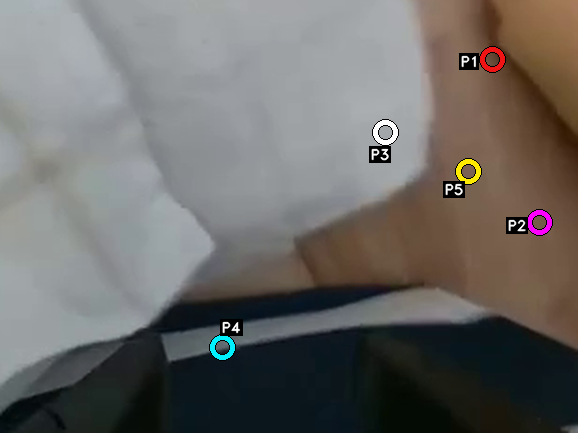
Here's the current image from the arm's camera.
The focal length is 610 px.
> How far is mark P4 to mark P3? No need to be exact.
3 inches
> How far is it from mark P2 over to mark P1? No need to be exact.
3 inches
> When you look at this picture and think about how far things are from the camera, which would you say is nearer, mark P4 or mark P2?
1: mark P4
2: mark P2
1
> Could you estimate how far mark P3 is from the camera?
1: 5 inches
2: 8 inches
2
